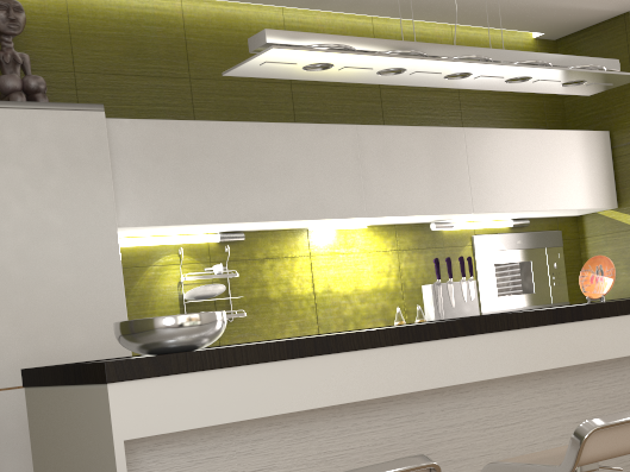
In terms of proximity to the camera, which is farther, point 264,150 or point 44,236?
point 264,150

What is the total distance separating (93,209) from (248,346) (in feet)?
4.83

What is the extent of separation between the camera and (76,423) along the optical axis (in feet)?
9.12

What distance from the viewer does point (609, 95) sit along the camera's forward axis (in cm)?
581

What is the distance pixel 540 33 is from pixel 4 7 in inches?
119

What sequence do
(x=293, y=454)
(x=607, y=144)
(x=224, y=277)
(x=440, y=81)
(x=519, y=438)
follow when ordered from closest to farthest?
(x=293, y=454), (x=519, y=438), (x=440, y=81), (x=224, y=277), (x=607, y=144)

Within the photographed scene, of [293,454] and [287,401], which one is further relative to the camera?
[293,454]

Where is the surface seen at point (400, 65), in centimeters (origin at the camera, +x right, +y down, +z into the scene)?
(28, -56, 352)

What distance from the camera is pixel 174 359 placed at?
2.68 m

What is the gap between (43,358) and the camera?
388 centimetres

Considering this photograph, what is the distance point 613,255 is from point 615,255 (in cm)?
1

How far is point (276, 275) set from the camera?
4.96m

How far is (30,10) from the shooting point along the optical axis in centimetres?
453

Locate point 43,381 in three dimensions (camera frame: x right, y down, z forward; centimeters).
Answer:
(-74, 40, 298)

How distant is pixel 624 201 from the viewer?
5.74 m

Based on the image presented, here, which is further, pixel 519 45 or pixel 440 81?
pixel 519 45

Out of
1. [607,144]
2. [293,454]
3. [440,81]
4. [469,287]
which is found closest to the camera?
[293,454]

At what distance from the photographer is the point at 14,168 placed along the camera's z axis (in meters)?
3.92

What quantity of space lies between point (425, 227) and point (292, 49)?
2.40 m

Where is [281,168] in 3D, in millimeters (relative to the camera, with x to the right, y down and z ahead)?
(-141, -292, 4657)

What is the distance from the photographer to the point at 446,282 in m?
5.48

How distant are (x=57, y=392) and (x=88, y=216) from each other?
1256mm

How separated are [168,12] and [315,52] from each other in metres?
1.77
